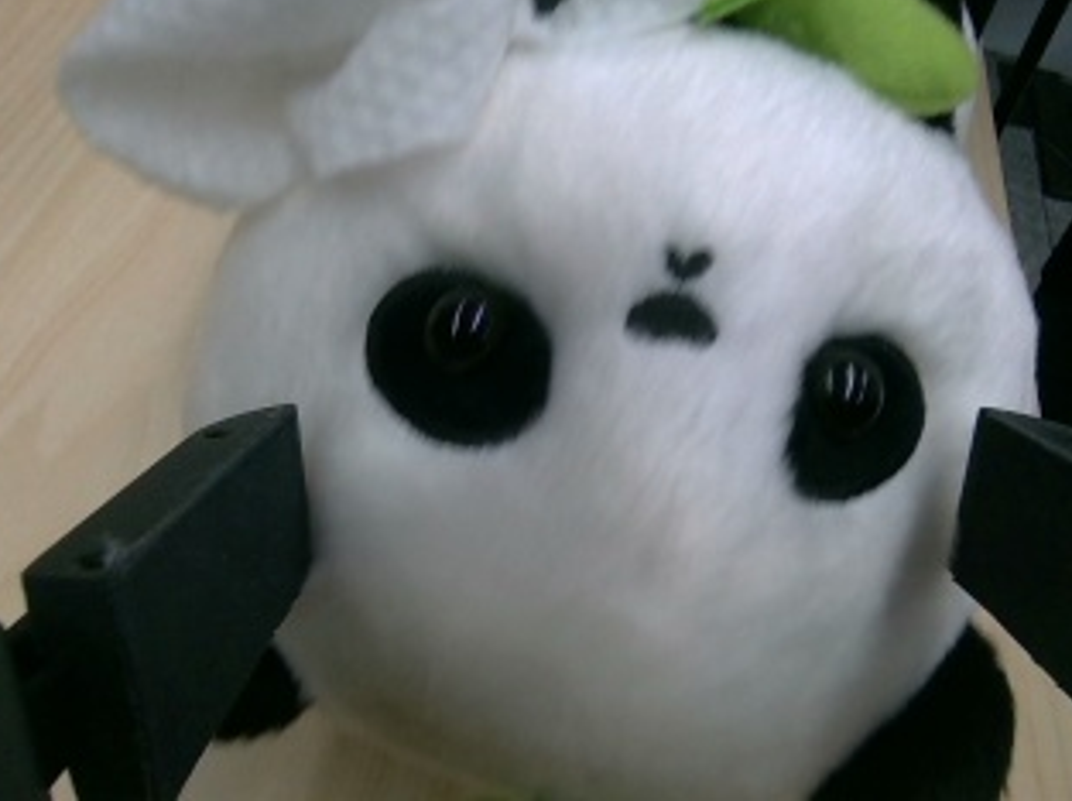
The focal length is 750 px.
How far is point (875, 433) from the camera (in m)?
0.084
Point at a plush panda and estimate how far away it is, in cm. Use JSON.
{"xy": [621, 302], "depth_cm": 8.8}
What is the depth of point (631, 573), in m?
0.076
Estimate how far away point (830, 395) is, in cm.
8.1
